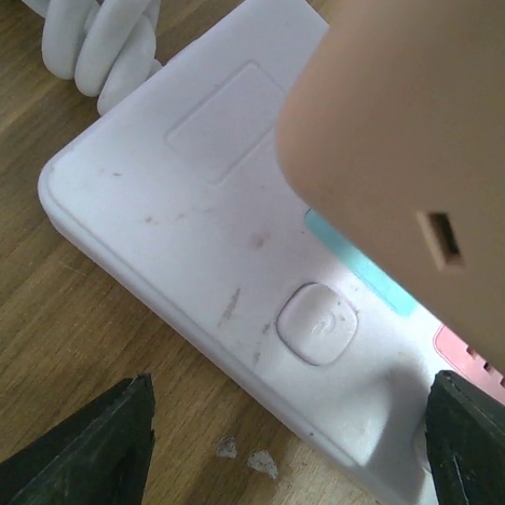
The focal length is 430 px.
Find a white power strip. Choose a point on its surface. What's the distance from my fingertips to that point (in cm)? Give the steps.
Where the fingertips would meet: pixel (286, 402), depth ≈ 9.5 cm
White power strip: pixel (171, 192), depth ≈ 8.3 cm
Ahead = object depth − fingertip depth = 8.3 − 9.5 = -1.2 cm
Right of the fingertips ≈ -2.3 cm
Down from the fingertips ≈ -4.6 cm
Straight-line distance = √(ahead² + right² + down²) = √((-1.2)² + (-2.3)² + (-4.6)²) = 5.3 cm
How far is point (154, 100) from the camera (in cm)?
8.5
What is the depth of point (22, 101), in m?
0.10
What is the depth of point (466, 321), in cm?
4.7
